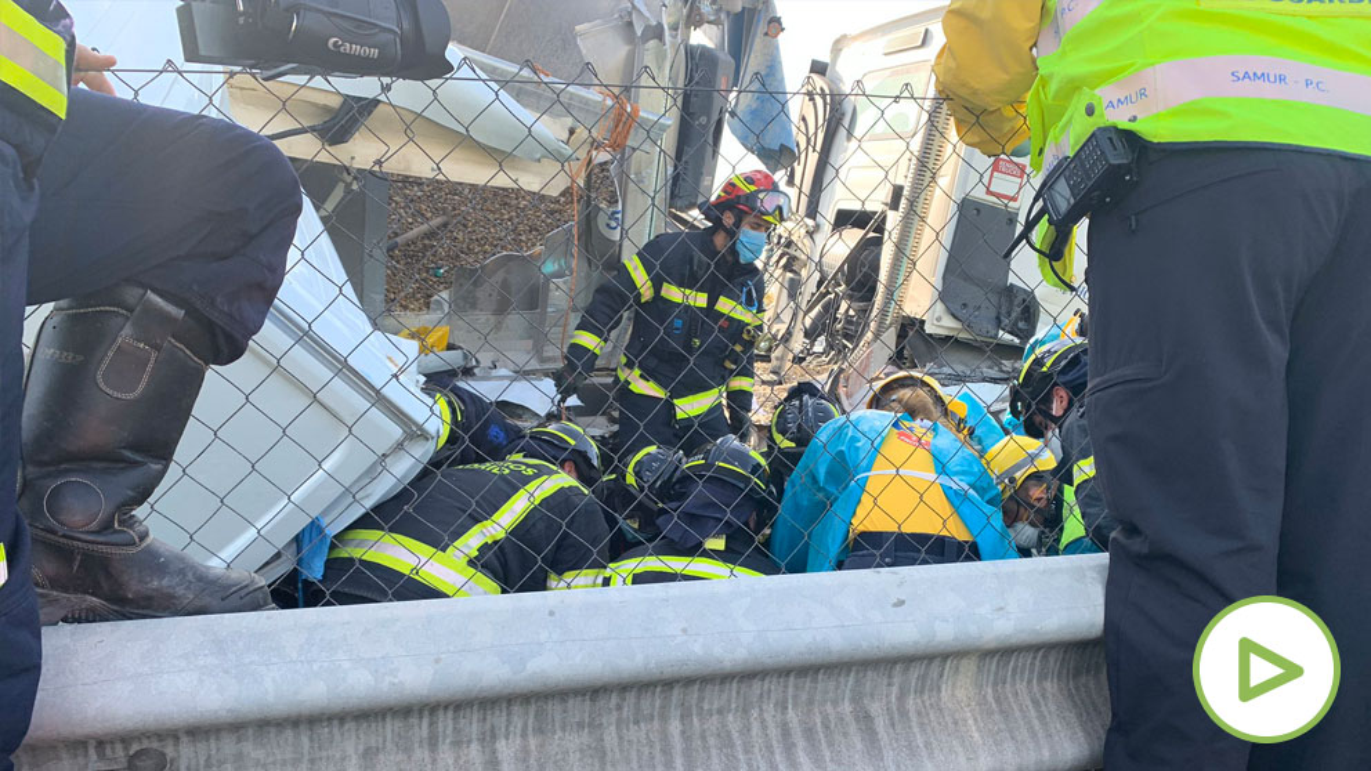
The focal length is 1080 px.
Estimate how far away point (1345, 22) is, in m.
1.599
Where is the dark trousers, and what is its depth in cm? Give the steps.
Pixel: (662, 426)
Endpoints: (619, 423), (729, 429)
Span in the image = sqrt((729 - 619)**2 + (429 - 423)**2) = 110 px
True span ~ 37.6 cm
Depth = focal length * true span / span in the image = 1080 * 37.6 / 110 = 369.2 cm
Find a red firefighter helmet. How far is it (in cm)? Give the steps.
Pixel: (749, 198)
Endpoints: (700, 205), (789, 196)
Span in the image = sqrt((789 - 700)**2 + (205 - 196)**2) = 89 px
True span ~ 29.1 cm
Depth = focal length * true span / span in the image = 1080 * 29.1 / 89 = 353.1 cm
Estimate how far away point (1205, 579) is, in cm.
153.9
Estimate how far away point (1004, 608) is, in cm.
157.4
